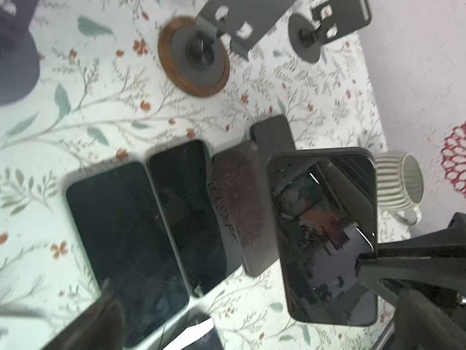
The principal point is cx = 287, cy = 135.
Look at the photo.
in camera coordinates (x right, y down, z forward), what is the position of the phone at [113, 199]? use inches.

(-5.2, 2.1, 10.7)

in camera coordinates (x right, y down, z forward), what is the position of the ribbed white mug? use inches.

(9.0, 2.1, 20.2)

